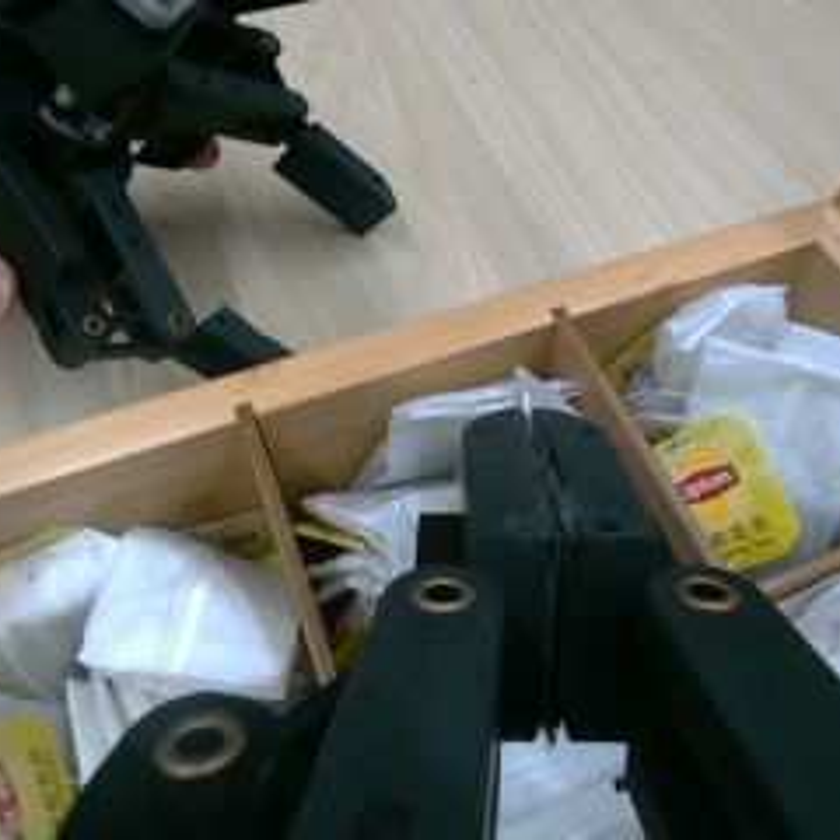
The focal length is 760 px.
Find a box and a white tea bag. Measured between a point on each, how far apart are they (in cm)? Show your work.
Box: at (236, 446), depth ≈ 15.6 cm
White tea bag: at (43, 589), depth ≈ 15.1 cm
Gap in the image plane ≈ 4.7 cm
Depth gap = 15.6 − 15.1 = 0.5 cm
Total distance = √(gap in the image plane² + depth gap²) = √(4.7² + 0.5²) = 4.7 cm
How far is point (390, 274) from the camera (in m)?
0.273
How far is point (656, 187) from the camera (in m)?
0.302
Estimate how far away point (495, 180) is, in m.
0.301
